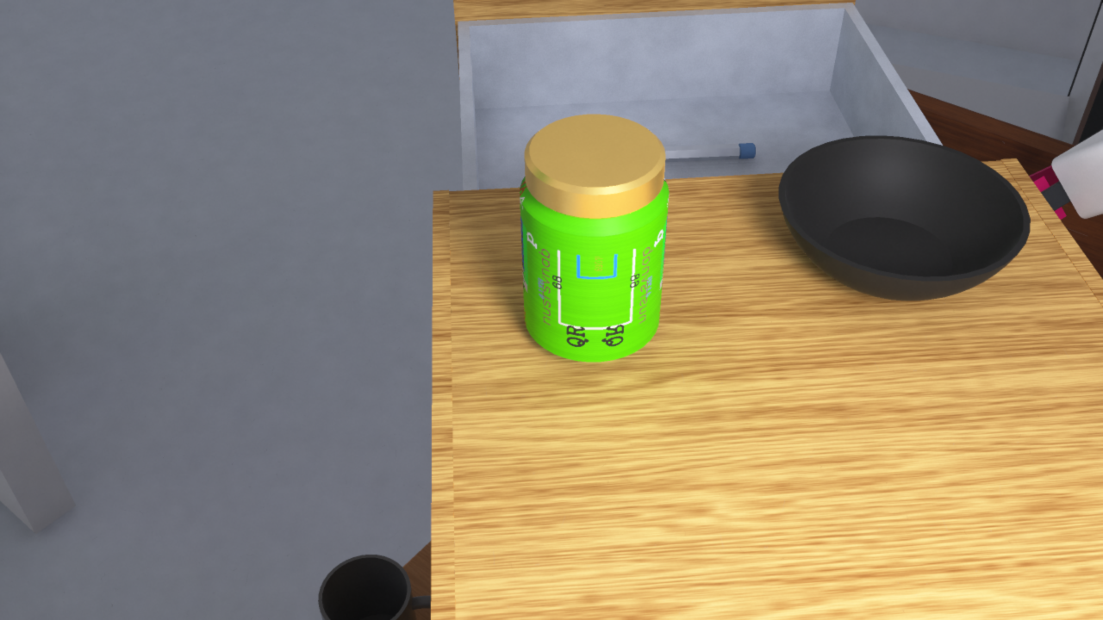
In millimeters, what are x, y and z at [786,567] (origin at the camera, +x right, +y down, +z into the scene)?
(85, 93, 391)

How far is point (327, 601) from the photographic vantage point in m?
0.87

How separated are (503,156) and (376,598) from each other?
1.333 feet

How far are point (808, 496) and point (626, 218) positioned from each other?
0.13 m

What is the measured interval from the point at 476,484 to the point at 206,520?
174.0cm

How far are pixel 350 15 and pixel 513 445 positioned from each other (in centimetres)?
331.6

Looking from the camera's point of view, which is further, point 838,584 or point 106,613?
point 106,613

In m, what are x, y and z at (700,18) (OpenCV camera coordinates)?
(0.106, -0.209, 0.769)

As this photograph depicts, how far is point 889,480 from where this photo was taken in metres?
0.42

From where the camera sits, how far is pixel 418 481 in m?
2.08

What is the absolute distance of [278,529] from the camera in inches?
78.64

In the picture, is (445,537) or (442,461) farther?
(442,461)

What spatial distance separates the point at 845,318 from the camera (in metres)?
0.49

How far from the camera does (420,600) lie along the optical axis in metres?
0.86

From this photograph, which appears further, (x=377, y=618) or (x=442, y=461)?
(x=377, y=618)

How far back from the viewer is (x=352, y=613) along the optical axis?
917mm

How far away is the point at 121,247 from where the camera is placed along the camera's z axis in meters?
2.63
